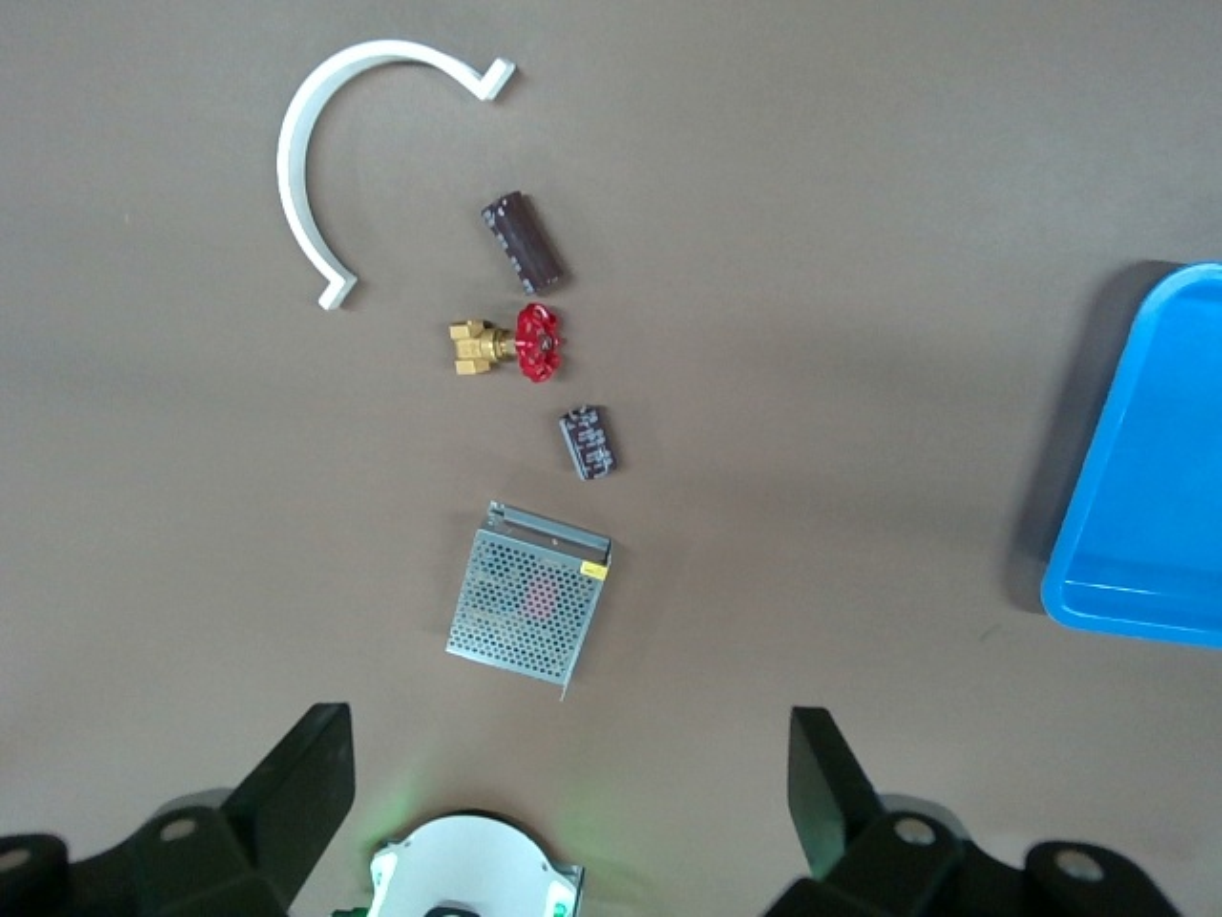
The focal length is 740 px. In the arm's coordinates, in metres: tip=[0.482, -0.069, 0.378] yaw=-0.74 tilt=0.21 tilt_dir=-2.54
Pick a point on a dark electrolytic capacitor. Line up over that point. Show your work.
Dark electrolytic capacitor: pixel (510, 218)
Going straight down, the gripper lands at: (628, 395)
Offset right in the picture ≈ -0.072 m
Offset up in the picture ≈ 0.122 m
Picture right, in the arm's axes = (cos(yaw), sin(yaw)) = (cos(-0.74), sin(-0.74)) = (0.738, -0.674)
Picture up, in the arm's axes = (-sin(yaw), cos(yaw)) = (0.674, 0.738)
Move = offset right × picture right + offset up × picture up = -0.072 × (0.738, -0.674) + 0.122 × (0.674, 0.738) = (0.029, 0.139) m
Target = tip + move = (0.482, -0.069) + (0.029, 0.139) = (0.511, 0.070) m
Length of the move = √(0.029² + 0.139²) = 0.142 m
Lined up already (within 0.02 m)? 0.142 ≥ 0.02, so no
